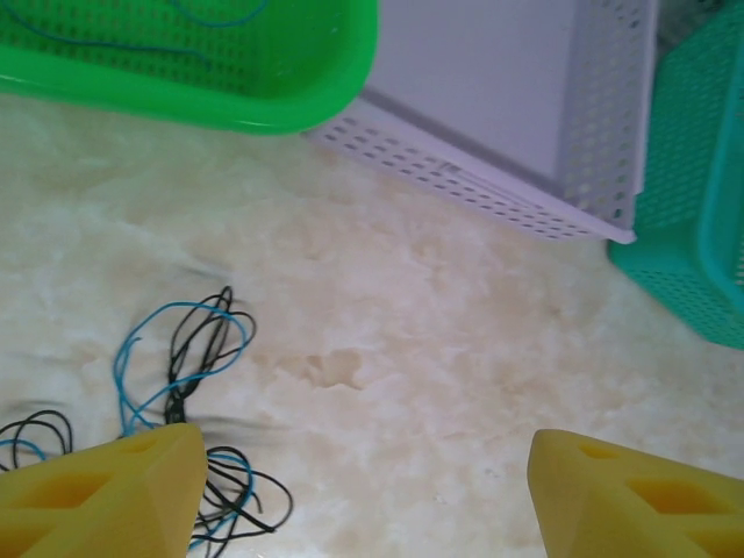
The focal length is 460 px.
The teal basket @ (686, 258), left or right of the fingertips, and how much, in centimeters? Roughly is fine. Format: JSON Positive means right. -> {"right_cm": 25}
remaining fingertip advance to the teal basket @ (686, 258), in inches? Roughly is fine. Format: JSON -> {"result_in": 10}
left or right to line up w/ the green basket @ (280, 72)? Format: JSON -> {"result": "left"}
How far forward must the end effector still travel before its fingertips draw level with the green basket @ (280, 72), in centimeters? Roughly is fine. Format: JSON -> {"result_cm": 24}
